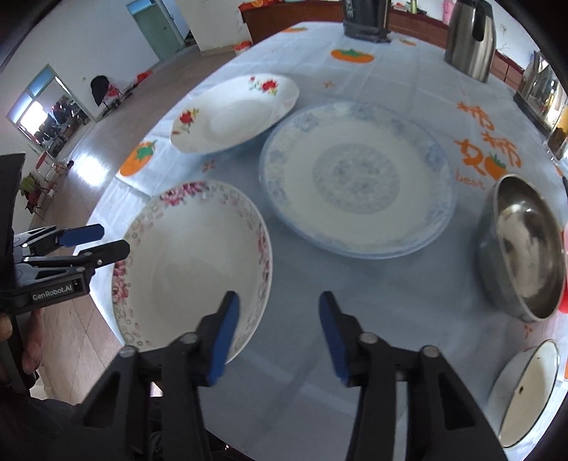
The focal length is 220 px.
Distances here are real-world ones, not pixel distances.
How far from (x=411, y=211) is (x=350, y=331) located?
0.441ft

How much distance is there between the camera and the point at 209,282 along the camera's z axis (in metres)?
0.18

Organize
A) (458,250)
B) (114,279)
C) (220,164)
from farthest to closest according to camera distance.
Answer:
(220,164) > (114,279) > (458,250)

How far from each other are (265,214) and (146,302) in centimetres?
15.0

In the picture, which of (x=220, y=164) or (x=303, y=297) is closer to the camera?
(x=303, y=297)

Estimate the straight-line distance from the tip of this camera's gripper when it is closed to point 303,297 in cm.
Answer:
4.0

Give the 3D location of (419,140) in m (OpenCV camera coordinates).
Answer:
(0.143, -0.104, 0.168)

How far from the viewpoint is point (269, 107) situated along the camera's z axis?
25.4cm

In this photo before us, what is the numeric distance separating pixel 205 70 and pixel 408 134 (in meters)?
3.45

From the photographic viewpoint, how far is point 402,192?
0.563 ft

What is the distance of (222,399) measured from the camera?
5.71 inches

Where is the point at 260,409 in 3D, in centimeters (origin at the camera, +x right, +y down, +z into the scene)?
(-1.4, 13.4, 13.7)

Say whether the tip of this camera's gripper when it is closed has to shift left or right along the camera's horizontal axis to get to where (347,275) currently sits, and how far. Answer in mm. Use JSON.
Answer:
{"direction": "right", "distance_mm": 53}

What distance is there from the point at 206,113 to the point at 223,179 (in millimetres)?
143

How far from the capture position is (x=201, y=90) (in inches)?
13.34

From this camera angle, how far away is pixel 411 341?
0.13m

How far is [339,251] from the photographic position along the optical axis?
0.14 meters

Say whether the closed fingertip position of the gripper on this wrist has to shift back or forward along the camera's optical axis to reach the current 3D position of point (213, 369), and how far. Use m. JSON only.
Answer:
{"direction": "back", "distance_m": 0.062}

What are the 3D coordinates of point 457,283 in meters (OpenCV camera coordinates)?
(0.152, 0.034, 0.136)

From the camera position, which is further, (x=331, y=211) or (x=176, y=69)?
(x=176, y=69)

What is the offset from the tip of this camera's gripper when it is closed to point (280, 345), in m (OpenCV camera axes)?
(0.001, 0.043, 0.025)

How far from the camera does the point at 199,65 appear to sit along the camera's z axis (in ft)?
8.16

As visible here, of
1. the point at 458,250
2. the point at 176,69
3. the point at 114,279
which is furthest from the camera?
the point at 176,69

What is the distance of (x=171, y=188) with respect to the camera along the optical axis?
0.641ft

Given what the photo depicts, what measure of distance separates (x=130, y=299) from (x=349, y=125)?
29.9 cm

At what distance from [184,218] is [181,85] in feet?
10.77

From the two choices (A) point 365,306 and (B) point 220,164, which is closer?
(A) point 365,306
